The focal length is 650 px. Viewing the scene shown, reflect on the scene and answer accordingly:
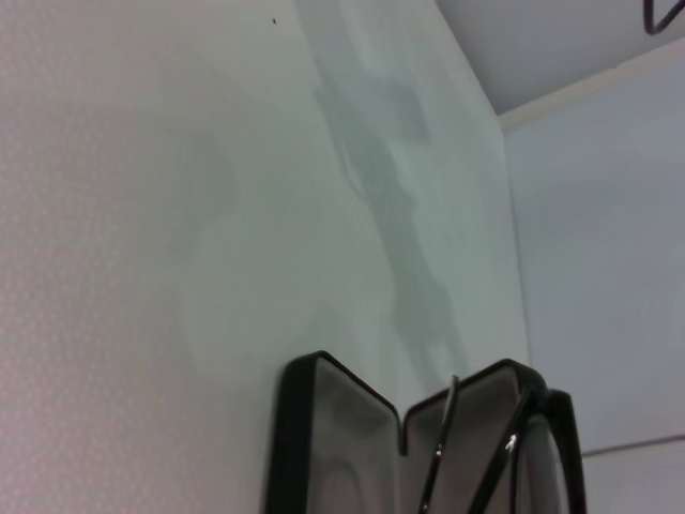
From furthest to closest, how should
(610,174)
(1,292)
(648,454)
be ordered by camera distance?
(610,174) → (648,454) → (1,292)

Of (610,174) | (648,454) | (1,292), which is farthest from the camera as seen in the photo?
(610,174)

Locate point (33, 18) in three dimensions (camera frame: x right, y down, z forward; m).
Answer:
(-0.075, -0.057, 0.155)

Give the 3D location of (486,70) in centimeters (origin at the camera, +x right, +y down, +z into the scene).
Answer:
(13.0, -17.9, 62.0)

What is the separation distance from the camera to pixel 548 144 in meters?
0.619

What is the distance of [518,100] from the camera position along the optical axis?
65.8 centimetres

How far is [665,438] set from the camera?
0.409 m

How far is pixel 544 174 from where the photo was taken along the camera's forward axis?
602mm

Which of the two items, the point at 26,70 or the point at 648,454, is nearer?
the point at 26,70

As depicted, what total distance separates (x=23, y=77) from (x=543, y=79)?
1.883 feet

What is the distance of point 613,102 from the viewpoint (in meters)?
0.604

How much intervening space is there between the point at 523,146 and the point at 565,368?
0.251 m

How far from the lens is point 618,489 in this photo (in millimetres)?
403

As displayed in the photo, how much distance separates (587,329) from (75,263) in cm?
40.9

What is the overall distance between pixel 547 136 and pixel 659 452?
0.323 metres

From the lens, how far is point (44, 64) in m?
0.154

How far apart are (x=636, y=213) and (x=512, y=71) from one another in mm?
190

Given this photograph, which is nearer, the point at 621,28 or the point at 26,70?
the point at 26,70

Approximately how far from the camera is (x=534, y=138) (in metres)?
0.632

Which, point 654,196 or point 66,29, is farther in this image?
point 654,196

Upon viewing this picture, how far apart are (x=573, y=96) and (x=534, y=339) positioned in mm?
270

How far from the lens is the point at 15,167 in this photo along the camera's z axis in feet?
0.460

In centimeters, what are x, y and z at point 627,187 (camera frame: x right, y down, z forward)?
(23.1, -5.9, 54.3)
